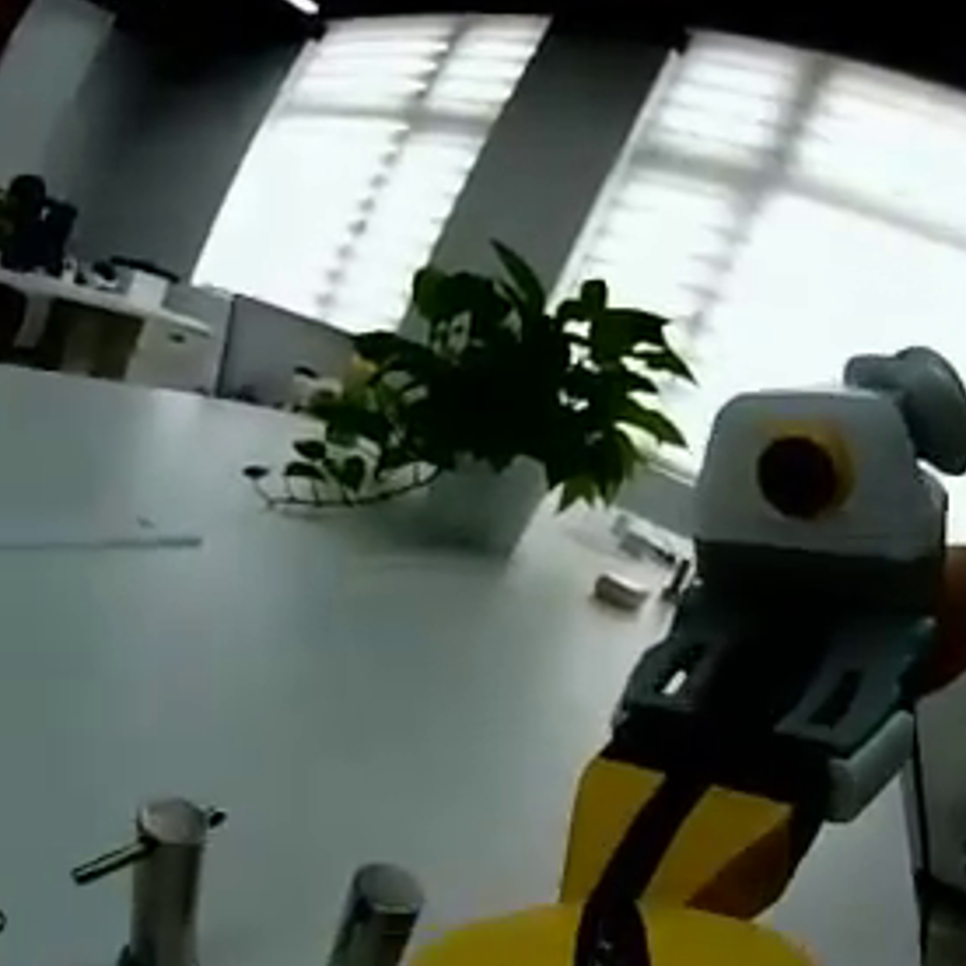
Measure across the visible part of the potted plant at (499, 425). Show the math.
True span ≈ 38.4 cm
Edges: (354, 343), (619, 493)
Apparent span = √((619 - 354)² + (493 - 343)²) = 305 px
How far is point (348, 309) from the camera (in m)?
3.290
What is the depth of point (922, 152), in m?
2.263
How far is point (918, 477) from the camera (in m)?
0.191
